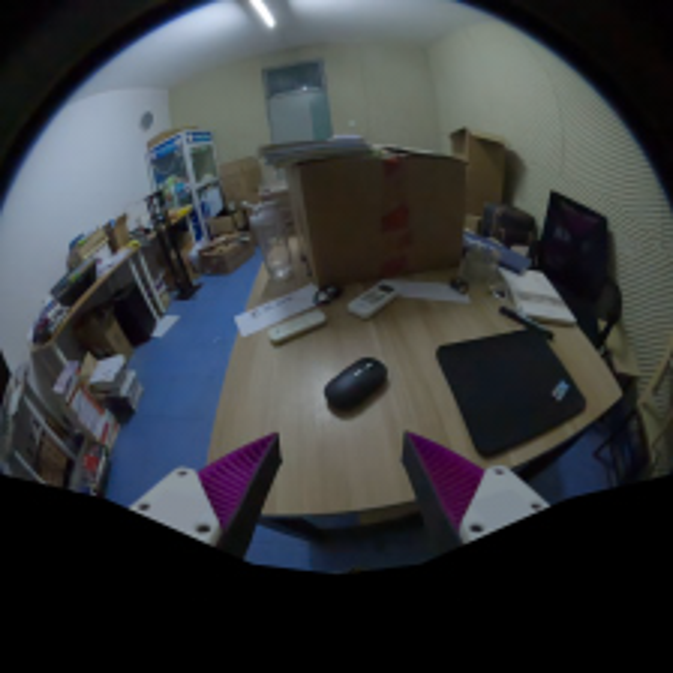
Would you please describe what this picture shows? A two-jawed gripper with purple ridged pads reaches toward a wooden desk holding various items in a cluttered room with a blue floor.
please estimate depth for the large cardboard box at (374, 211) 52.6 centimetres
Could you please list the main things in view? There is a computer mouse, a black mouse pad, a large cardboard box, a clear jar, a remote control, papers and a dark monitor on or around a wooden desk.
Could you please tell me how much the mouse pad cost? Sorry, the photo can't show its price.
